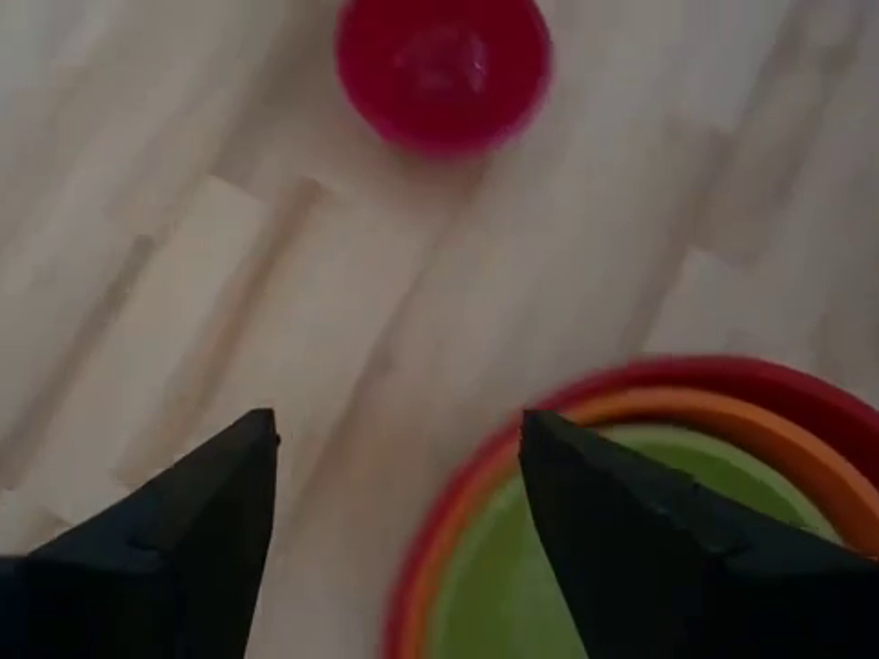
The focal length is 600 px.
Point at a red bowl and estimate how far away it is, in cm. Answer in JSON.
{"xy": [445, 61], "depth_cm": 34.9}
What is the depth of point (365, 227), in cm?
34.7
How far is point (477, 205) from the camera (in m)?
0.35
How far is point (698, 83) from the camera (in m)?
0.38
